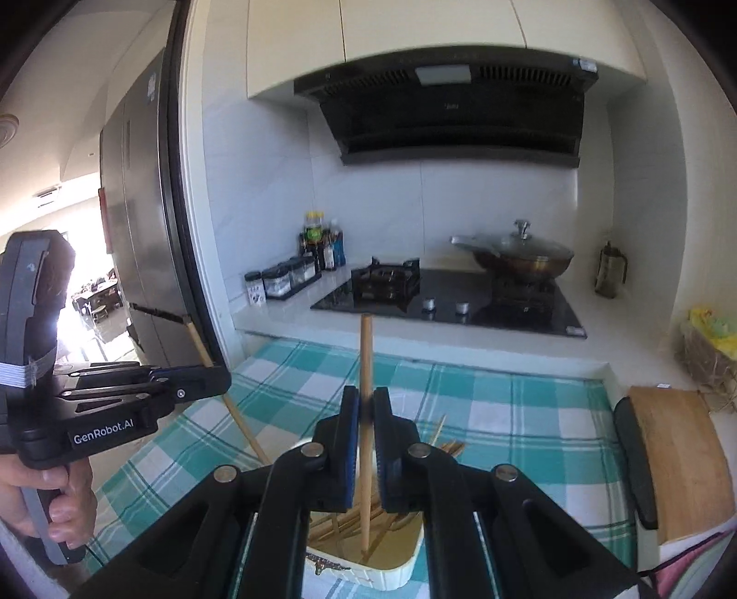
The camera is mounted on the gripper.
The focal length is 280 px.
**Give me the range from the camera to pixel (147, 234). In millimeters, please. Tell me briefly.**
From the lens, pixel (147, 234) is about 804mm away.

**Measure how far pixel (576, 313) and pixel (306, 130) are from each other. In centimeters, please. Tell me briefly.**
From pixel (576, 313) to pixel (306, 130) it is 123.9cm.

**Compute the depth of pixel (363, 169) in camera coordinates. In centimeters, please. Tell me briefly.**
The distance from the camera to pixel (363, 169) is 104.6cm.

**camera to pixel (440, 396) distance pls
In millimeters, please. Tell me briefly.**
The z-distance from the camera to pixel (440, 396) is 518mm.

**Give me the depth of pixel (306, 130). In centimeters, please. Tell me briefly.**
In camera coordinates, pixel (306, 130) has a depth of 102.3cm.

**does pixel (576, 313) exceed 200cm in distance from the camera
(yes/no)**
no

